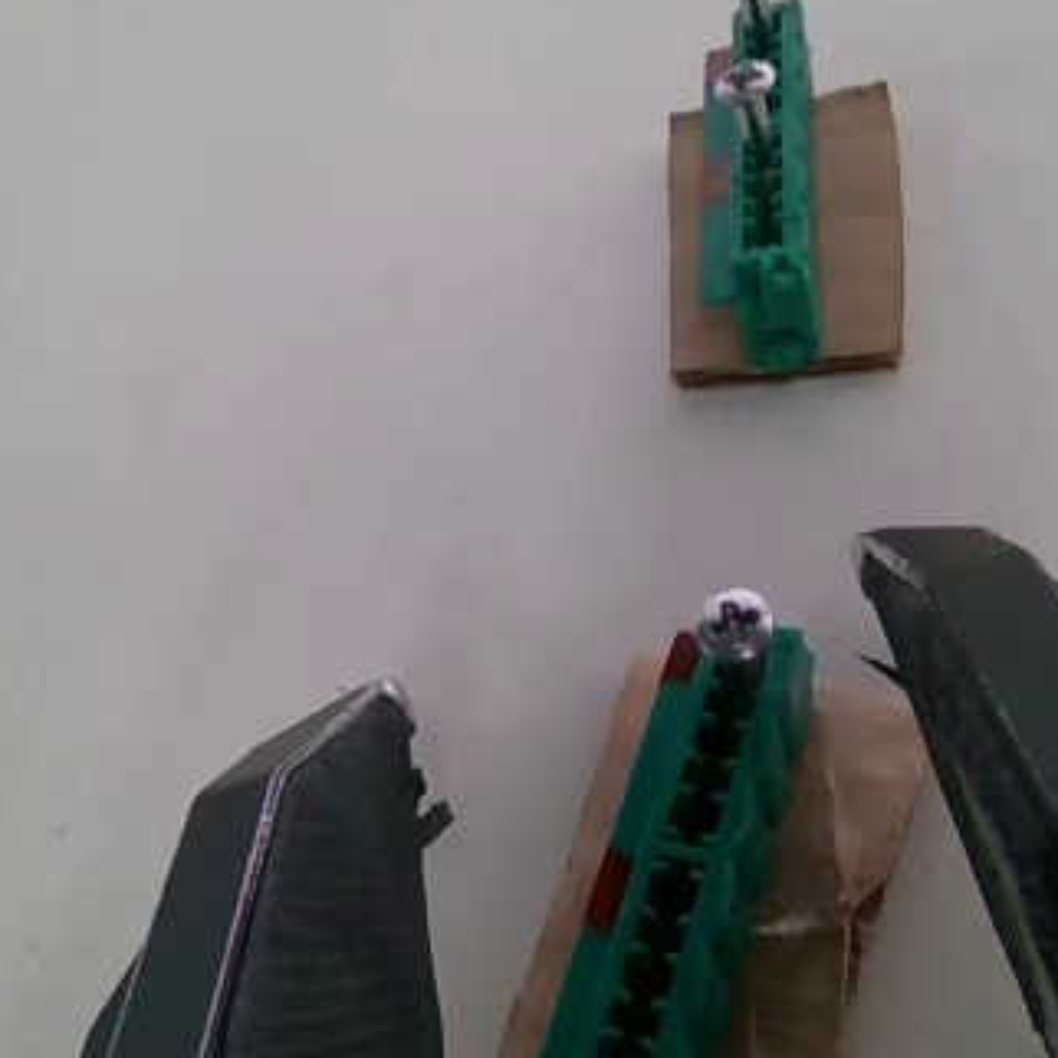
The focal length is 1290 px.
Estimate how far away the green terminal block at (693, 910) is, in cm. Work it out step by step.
Physical size ≈ 1.3 cm
Edges: (596, 881), (750, 927)
Apparent size = √((750 − 596)² + (927 − 881)²) = 161 px
Distance from the camera = focal length × physical size ÷ apparent size = 1290 × 1.3 ÷ 161 = 10.4 cm
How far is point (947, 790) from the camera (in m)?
0.10
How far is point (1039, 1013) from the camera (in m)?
0.08
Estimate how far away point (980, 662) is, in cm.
8.2
